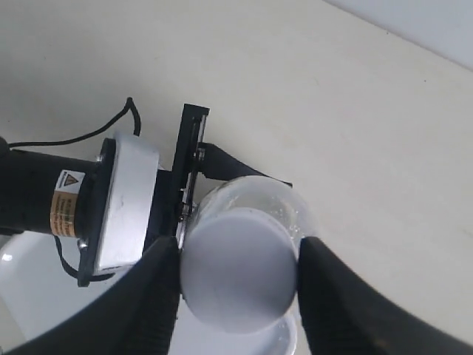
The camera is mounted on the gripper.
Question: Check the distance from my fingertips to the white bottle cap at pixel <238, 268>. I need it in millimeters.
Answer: Roughly 20 mm.

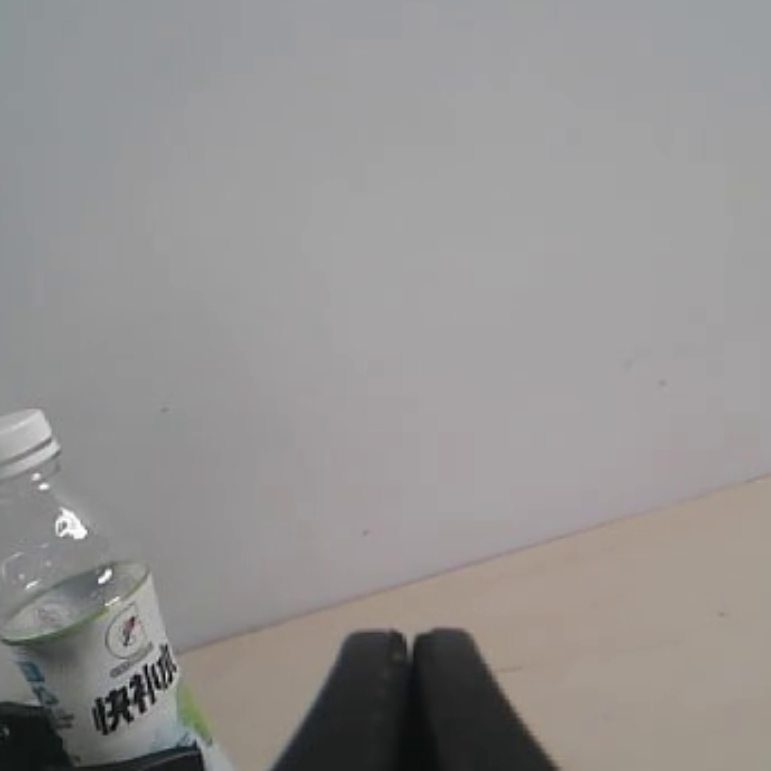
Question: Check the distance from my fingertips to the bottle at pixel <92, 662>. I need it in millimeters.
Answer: Roughly 377 mm.

